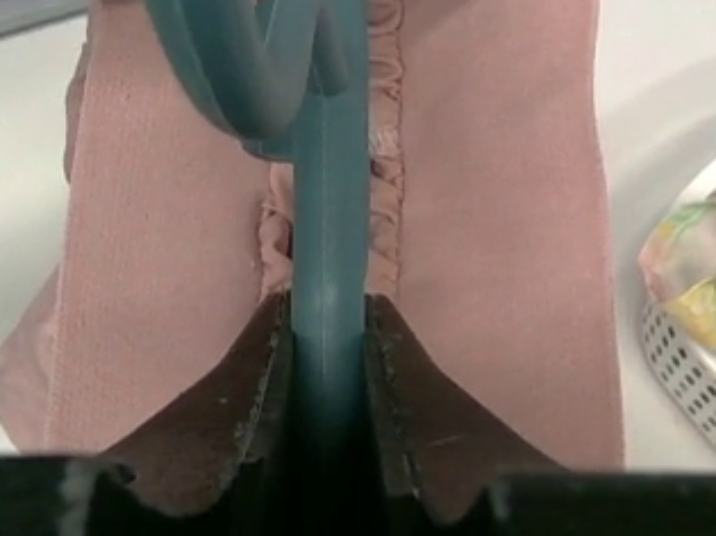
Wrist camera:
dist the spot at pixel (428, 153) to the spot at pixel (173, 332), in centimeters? About 6.2 cm, straight-line.
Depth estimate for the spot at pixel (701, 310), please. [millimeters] Close to 398 mm.
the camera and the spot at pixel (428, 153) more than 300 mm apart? Nope
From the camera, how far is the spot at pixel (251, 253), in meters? Estimated at 0.161 m.
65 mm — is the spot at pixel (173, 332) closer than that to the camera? Nope
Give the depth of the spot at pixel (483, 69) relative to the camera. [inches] The depth is 7.1 in.
